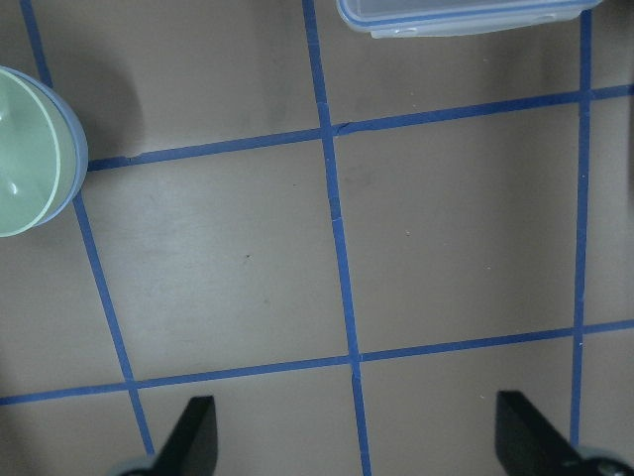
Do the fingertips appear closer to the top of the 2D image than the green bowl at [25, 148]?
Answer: no
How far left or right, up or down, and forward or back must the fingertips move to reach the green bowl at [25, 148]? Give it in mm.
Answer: left by 282, up by 110 and forward by 273
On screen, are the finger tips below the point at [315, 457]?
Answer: no
